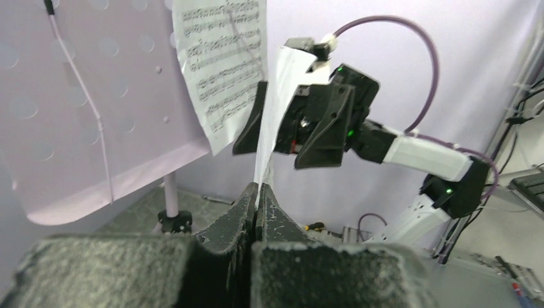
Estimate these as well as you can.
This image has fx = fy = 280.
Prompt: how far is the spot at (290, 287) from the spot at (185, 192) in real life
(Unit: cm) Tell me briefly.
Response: The estimated distance from the spot at (290, 287) to the spot at (185, 192) is 108 centimetres.

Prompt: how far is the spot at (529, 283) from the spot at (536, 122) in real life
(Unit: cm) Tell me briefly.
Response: The estimated distance from the spot at (529, 283) to the spot at (536, 122) is 50 centimetres.

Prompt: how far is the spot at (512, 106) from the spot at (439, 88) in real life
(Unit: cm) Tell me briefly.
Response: The estimated distance from the spot at (512, 106) to the spot at (439, 88) is 16 centimetres.

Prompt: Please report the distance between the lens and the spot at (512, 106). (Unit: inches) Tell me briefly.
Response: Relative to the camera, the spot at (512, 106) sits at a depth of 26 inches.

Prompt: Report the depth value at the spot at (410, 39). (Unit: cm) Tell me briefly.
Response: The depth of the spot at (410, 39) is 69 centimetres.

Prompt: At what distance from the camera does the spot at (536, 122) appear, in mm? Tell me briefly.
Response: The spot at (536, 122) appears at a camera distance of 654 millimetres.

